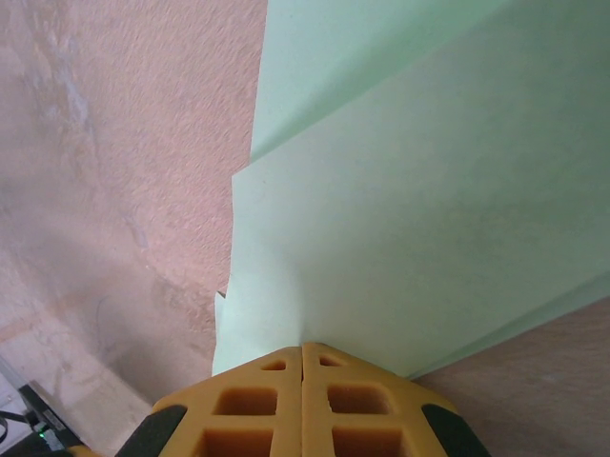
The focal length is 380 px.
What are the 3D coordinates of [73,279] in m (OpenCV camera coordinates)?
(-0.114, 0.027, 0.186)

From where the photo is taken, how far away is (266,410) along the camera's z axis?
0.07 meters

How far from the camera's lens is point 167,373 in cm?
15.8

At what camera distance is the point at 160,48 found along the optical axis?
0.08m

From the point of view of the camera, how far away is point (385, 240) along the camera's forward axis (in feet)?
0.22

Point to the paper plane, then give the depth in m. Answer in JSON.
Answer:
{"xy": [410, 190], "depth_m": 0.061}

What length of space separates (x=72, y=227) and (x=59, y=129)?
4.6 centimetres

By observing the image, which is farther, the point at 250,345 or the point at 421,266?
the point at 250,345

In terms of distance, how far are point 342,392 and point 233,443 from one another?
23mm

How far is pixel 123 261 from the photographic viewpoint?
5.51 inches

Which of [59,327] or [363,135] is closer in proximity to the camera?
[363,135]

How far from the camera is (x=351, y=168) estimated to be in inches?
2.61

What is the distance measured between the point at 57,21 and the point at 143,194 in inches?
2.10

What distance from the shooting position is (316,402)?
0.212 feet

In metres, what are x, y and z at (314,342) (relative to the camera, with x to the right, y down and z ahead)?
(0.003, 0.028, 0.091)

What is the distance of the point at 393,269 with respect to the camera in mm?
69

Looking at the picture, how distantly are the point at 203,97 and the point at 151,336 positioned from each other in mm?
109

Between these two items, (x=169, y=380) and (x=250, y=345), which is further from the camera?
(x=169, y=380)
